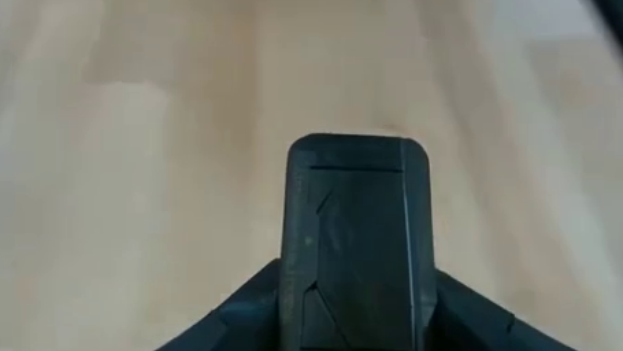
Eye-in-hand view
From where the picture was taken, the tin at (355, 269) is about 0.082 m away.
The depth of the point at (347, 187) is 0.092 m.
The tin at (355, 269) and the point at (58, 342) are 0.145 m apart.
